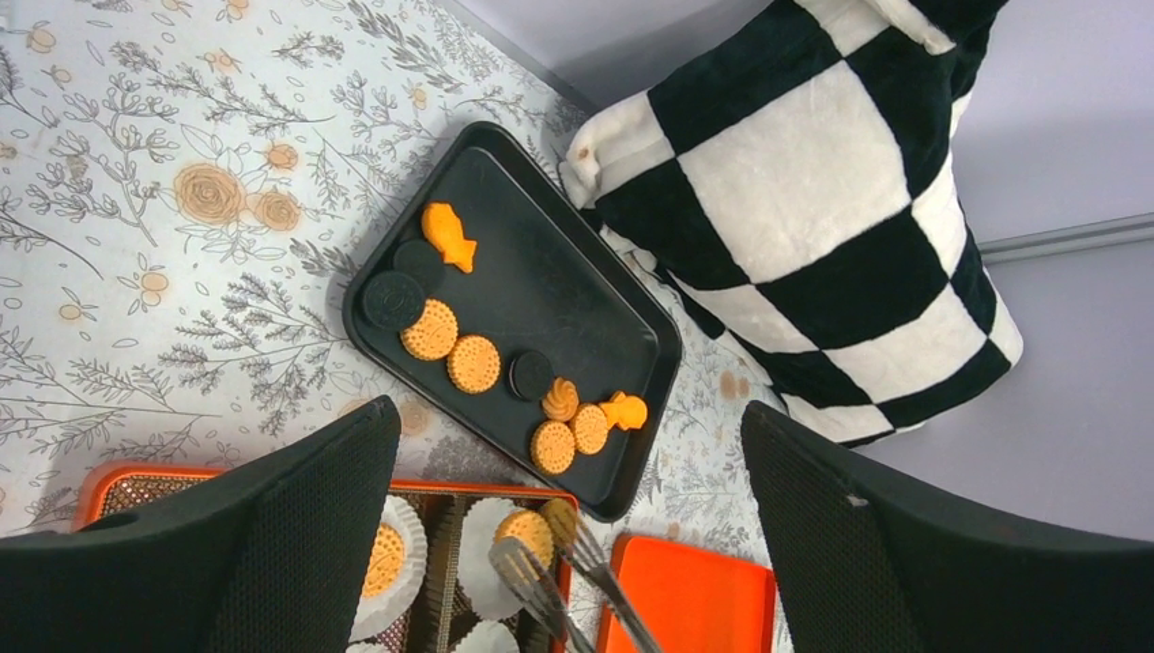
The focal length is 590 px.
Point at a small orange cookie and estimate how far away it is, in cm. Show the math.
Position in the image: (430, 336)
Endpoints: (414, 357), (451, 310)
Apparent size = √((451 − 414)² + (357 − 310)²) = 60 px
Real size ≈ 4.8 cm
Depth = focal length × real size ÷ apparent size = 590 × 4.8 ÷ 60 = 47.2 cm
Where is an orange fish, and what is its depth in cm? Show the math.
Position in the image: (442, 227)
Endpoints: (427, 206), (472, 269)
Apparent size = √((472 − 427)² + (269 − 206)²) = 77 px
Real size ≈ 6.3 cm
Depth = focal length × real size ÷ apparent size = 590 × 6.3 ÷ 77 = 48.3 cm
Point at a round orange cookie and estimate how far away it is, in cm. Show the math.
Position in the image: (554, 445)
Endpoints: (553, 421), (553, 474)
Apparent size = 474 − 421 = 53 px
Real size ≈ 4.8 cm
Depth = focal length × real size ÷ apparent size = 590 × 4.8 ÷ 53 = 53.4 cm
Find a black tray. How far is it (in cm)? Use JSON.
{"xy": [550, 298], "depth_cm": 56.4}
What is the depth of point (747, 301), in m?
0.604
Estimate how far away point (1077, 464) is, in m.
0.746
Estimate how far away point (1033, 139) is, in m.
0.645
